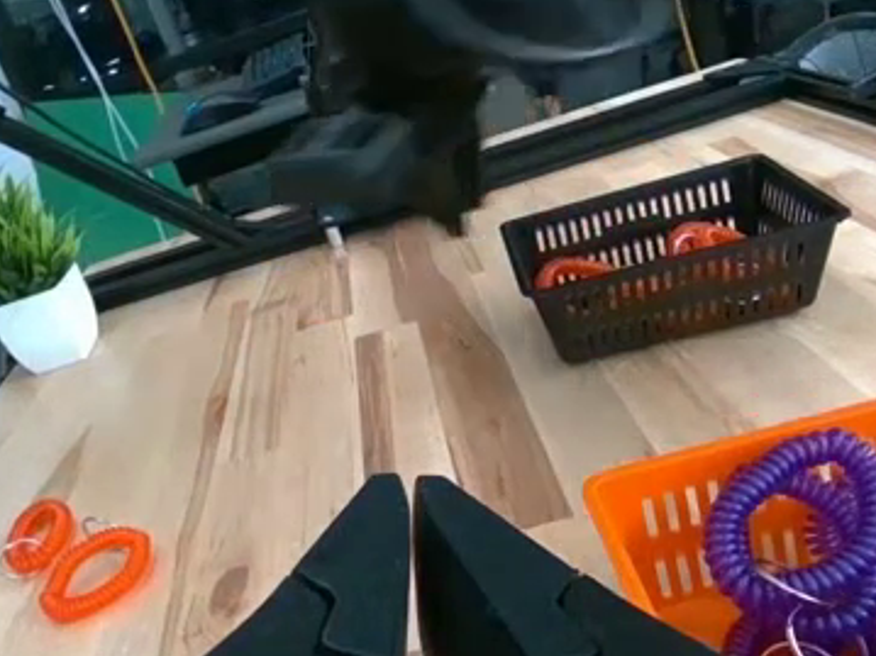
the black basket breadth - 15.0 cm
